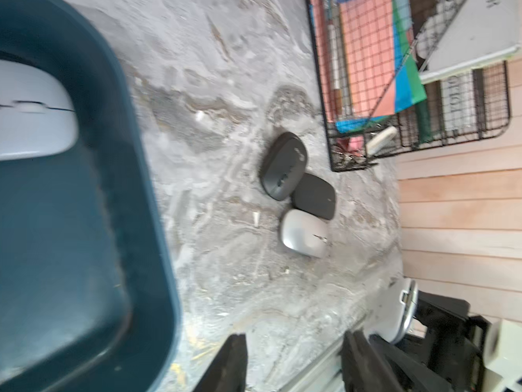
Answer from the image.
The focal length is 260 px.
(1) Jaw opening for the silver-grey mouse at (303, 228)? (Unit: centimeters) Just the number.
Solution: 5.4
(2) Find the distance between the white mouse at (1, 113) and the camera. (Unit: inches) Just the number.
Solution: 6.1
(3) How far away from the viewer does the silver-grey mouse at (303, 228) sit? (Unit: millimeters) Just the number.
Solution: 377
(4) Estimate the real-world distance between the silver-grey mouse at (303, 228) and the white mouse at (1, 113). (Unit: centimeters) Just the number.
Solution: 30.4
